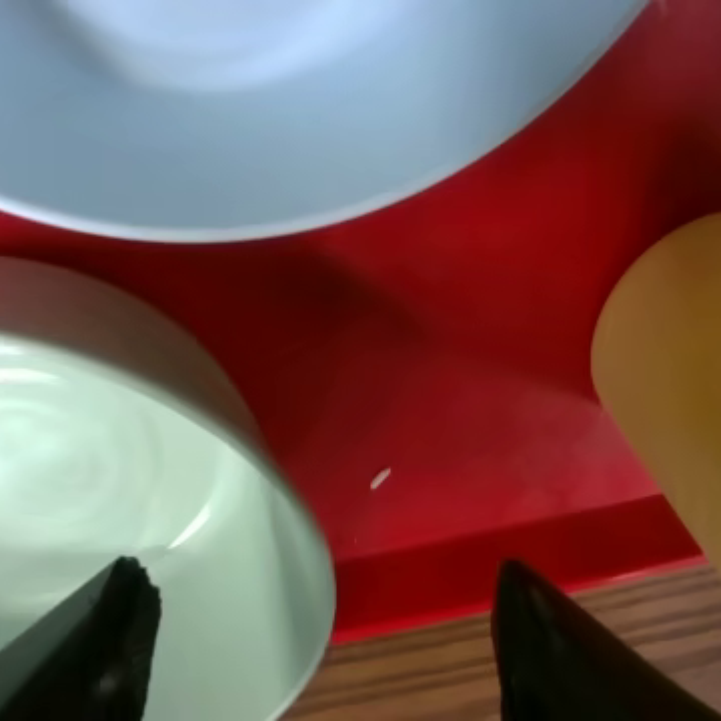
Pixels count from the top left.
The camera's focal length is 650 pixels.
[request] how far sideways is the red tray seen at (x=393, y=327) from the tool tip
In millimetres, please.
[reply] right: 15 millimetres
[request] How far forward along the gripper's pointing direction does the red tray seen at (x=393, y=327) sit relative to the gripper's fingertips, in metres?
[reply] 0.059 metres
